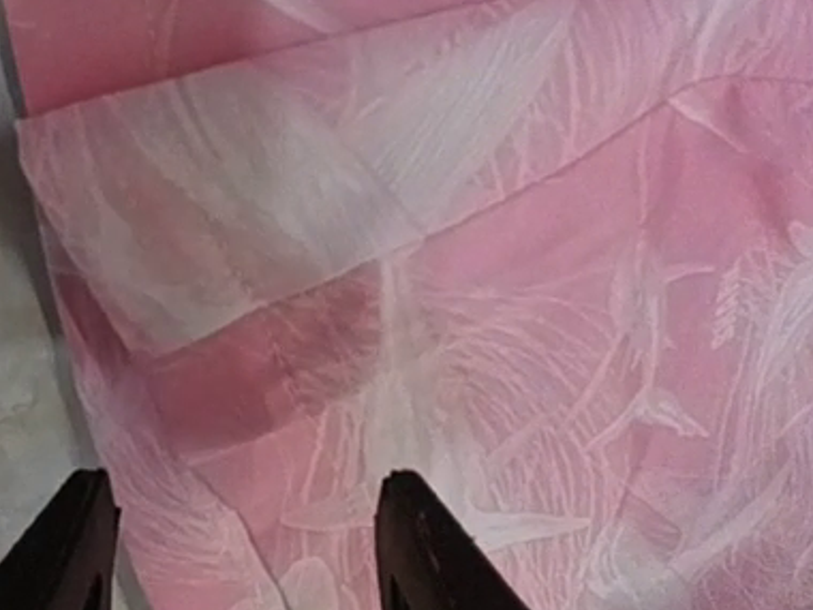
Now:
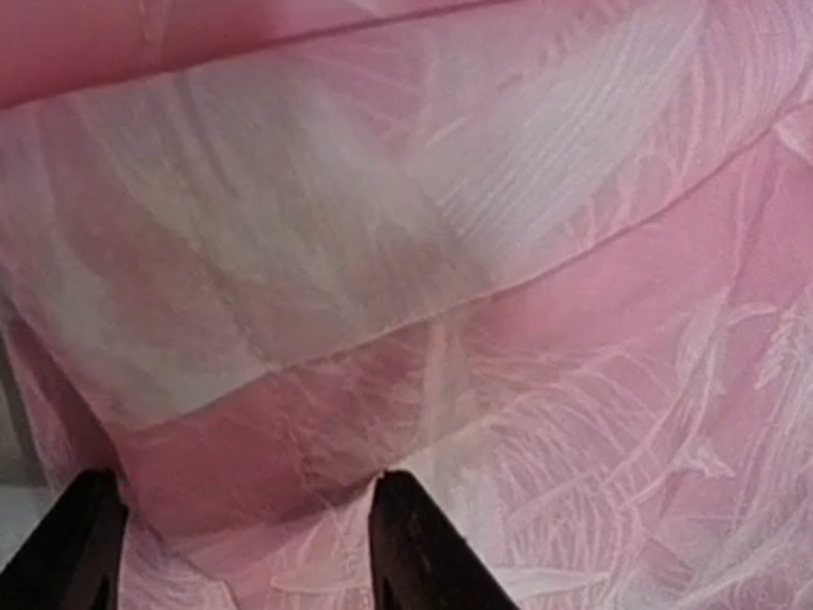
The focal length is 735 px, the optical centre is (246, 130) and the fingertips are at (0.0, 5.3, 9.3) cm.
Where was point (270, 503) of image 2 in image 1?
[268, 420]
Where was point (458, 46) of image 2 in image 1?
[376, 46]
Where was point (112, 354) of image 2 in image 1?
[137, 289]
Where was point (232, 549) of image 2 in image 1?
[241, 470]
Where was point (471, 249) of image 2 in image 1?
[403, 200]
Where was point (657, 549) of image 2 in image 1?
[640, 505]
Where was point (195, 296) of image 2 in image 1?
[198, 240]
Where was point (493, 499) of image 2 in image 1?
[469, 441]
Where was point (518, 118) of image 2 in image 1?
[425, 96]
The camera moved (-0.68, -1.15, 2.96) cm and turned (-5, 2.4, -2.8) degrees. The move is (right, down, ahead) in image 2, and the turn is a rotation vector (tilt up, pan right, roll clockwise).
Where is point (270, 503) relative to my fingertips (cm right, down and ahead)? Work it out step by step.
Same point in image 1: (268, 420)
Lens distortion: too large to triangulate
Depth: about 9.1 cm
Right of the camera: about 0.3 cm
Down from the camera: about 5.1 cm
Offset = (right, down, depth) - fingertips = (0.3, 5.1, 9.1) - (0.0, 5.3, 9.3) = (0.3, -0.2, -0.2) cm
Is that point where the fingertips would close? yes
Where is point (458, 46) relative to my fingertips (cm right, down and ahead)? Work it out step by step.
Same point in image 1: (376, 46)
Lens distortion: small
With the camera's turn undone = (376, 46) rotated by (5, -2.4, 2.8) degrees = (352, -13)
Parallax in x = 352 - 458 = -106 px
Pixels from centre = 352 - 246 = 106 px
Depth = (focal length * move right - pixels from centre * move ahead) / parallax = (735 * (-0.68) - 106 * 2.96) / (-106) = (-499.8 - 313.76) / (-106) = -813.56 / (-106) = 7.7 cm
Right of the camera = (x - centre x) * depth / focal length = (458 - 246) * 7.7 / 735 = 2.2 cm
Down from the camera = (y - centre y) * depth / focal length = (46 - 130) * 7.7 / 735 = -0.9 cm
Offset = (right, down, depth) - fingertips = (2.2, -0.9, 7.7) - (0.0, 5.3, 9.3) = (2.2, -6.2, -1.6) cm
Is that point where the fingertips would close? no
